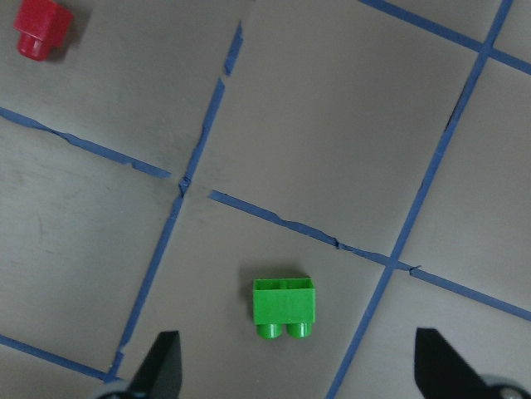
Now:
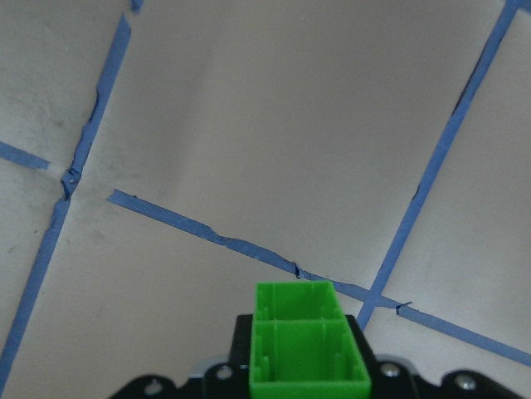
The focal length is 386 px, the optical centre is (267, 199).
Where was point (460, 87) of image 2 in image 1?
[448, 112]
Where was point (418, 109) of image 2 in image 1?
[419, 128]
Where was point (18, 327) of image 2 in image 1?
[148, 285]
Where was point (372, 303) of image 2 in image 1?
[392, 267]
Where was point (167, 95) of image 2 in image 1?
[247, 126]
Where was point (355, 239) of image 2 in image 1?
[377, 221]
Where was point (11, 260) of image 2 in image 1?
[144, 239]
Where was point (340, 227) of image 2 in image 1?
[367, 212]
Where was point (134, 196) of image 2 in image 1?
[226, 194]
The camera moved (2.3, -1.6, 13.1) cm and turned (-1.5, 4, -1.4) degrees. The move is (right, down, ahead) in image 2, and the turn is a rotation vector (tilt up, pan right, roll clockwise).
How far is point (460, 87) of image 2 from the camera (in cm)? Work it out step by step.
Match in image 1: (448, 112)
Lens distortion: small
Without the rotation = (448, 112) rotated by (1.5, -4, 1.4) degrees = (419, 108)
Shift in x = 419 − 460 = -41 px
Pixels from centre = 419 − 267 = 152 px
Depth = (focal length × move right − pixels from centre × move ahead) / shift = (386 × 2.3 − 152 × 13.1) / (-41) = (887.8 − 1991.2) / (-41) = -1103.4 / (-41) = 26.9 cm
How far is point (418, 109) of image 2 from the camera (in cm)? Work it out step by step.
Match in image 1: (419, 128)
Lens distortion: small
Without the rotation = (419, 128) rotated by (1.5, -4, 1.4) degrees = (391, 123)
Shift in x = 391 − 418 = -27 px
Pixels from centre = 391 − 267 = 124 px
Depth = (focal length × move right − pixels from centre × move ahead) / shift = (386 × 2.3 − 124 × 13.1) / (-27) = (887.8 − 1624.4) / (-27) = -736.6 / (-27) = 27.3 cm
